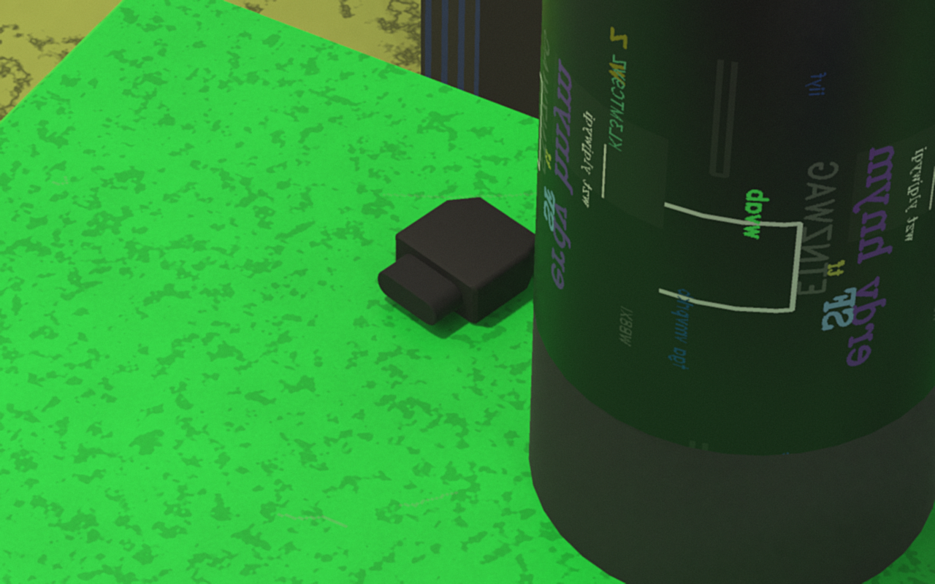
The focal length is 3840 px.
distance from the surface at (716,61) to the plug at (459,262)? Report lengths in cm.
14.6 cm
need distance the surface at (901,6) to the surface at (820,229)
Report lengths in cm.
4.5 cm
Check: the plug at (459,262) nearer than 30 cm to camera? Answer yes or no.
no
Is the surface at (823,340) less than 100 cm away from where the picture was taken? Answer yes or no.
yes
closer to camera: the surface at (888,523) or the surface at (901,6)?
the surface at (901,6)
